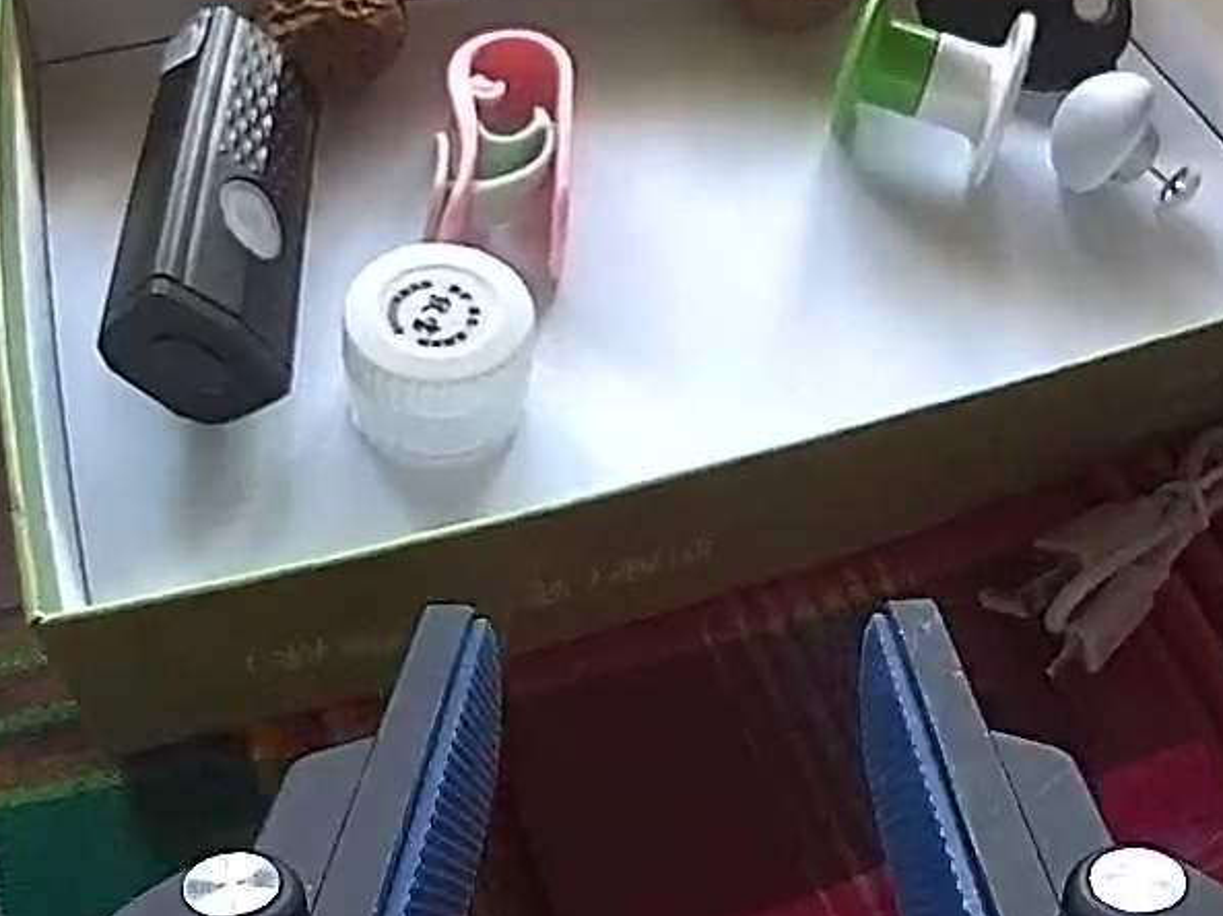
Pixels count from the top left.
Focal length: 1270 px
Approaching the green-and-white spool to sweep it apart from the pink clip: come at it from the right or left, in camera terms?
left
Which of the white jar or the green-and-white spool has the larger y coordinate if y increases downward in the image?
the white jar
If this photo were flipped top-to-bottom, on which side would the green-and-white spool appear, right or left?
right
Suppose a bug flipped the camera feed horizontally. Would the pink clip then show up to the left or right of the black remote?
left
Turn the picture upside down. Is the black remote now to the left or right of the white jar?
right
